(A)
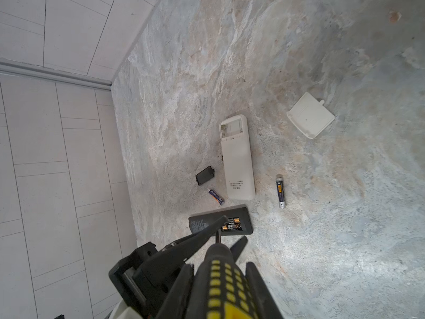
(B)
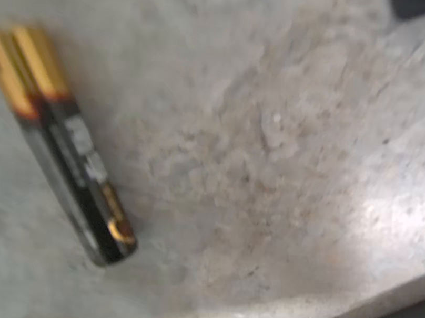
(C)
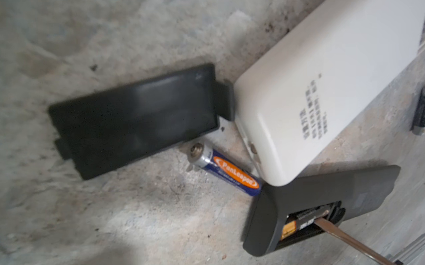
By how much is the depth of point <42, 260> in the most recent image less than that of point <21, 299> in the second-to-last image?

0.025 m

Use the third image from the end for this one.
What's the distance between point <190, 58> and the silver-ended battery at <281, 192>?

0.316 m

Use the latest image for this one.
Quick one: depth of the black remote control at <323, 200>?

0.136 m

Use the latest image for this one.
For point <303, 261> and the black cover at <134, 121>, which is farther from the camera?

point <303, 261>

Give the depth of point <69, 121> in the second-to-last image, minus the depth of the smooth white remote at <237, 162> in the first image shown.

-0.228 m

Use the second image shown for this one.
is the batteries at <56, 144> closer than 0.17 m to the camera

yes

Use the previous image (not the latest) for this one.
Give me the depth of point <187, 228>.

0.087 m

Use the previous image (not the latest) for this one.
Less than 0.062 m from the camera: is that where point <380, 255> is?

no

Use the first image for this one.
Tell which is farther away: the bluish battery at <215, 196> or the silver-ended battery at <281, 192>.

the bluish battery

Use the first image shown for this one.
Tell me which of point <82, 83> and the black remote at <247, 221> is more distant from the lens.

point <82, 83>

